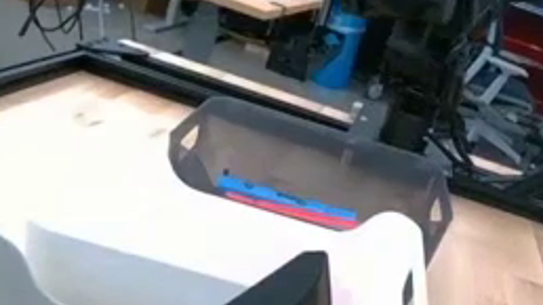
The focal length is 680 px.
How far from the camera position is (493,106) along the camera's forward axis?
13.548ft

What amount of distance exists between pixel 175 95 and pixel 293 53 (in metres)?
1.490

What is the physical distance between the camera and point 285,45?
2.245m

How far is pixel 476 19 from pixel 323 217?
31.4 centimetres

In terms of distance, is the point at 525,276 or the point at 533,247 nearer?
the point at 525,276

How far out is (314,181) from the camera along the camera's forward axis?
0.551 meters

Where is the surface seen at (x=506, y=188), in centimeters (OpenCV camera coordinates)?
(26.4, 4.0, 73.8)

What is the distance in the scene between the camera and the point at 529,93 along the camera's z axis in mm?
4272

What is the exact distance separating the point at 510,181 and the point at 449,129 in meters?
0.092

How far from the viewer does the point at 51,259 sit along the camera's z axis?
318 mm

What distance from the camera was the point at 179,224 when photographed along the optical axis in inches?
16.55

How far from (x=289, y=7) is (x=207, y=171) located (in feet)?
5.358

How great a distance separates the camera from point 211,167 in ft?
1.753

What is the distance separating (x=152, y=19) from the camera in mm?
2905

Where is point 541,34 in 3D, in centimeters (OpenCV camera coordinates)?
(176.7, -78.1, 425.2)

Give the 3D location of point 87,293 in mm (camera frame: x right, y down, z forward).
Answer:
(-78, 62, 320)

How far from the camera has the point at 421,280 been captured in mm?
363

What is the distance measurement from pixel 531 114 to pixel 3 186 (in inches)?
159.78

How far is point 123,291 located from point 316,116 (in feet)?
1.759
